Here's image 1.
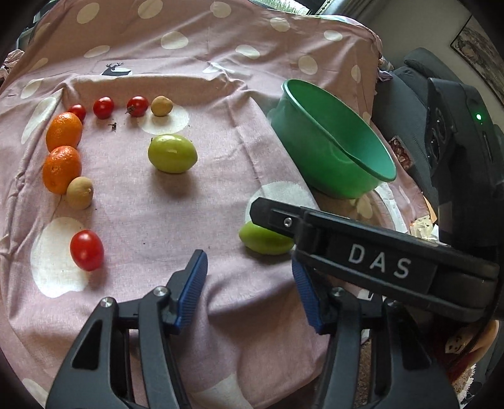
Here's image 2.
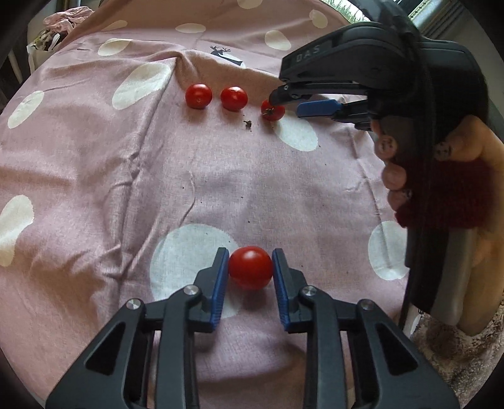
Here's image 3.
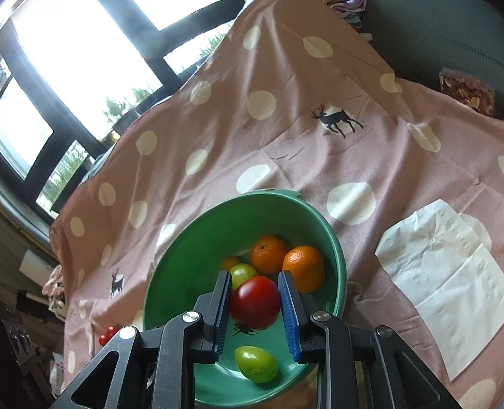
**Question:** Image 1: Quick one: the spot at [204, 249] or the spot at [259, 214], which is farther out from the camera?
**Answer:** The spot at [204, 249].

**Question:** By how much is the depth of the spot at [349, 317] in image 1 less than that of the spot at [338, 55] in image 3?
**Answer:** 29 centimetres.

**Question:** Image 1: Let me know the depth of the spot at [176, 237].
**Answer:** ~14 centimetres.

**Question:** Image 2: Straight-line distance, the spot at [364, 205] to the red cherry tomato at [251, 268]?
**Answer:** ~17 centimetres.

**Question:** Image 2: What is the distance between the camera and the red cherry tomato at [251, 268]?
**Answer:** ~11 centimetres.

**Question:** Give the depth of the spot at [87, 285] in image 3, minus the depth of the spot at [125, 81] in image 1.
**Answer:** 32 centimetres.

